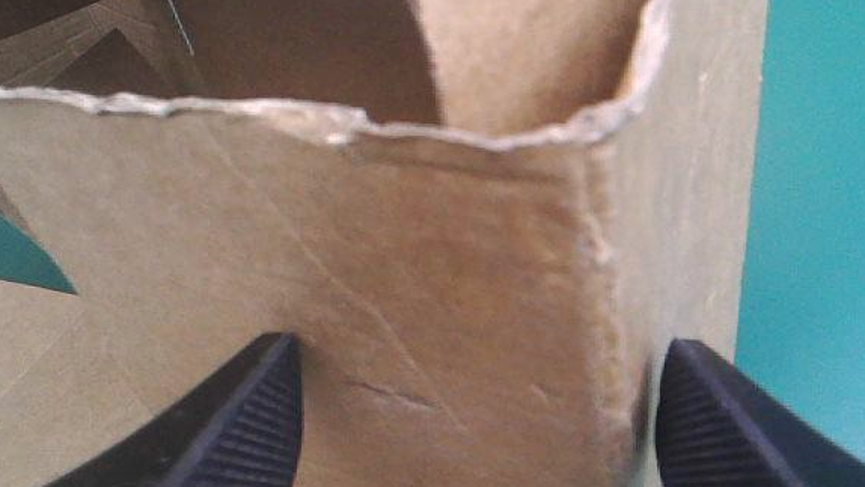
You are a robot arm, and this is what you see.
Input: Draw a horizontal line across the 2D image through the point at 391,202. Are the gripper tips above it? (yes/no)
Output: no
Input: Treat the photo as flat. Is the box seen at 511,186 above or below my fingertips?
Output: above
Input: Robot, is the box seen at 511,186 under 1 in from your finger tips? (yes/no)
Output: no
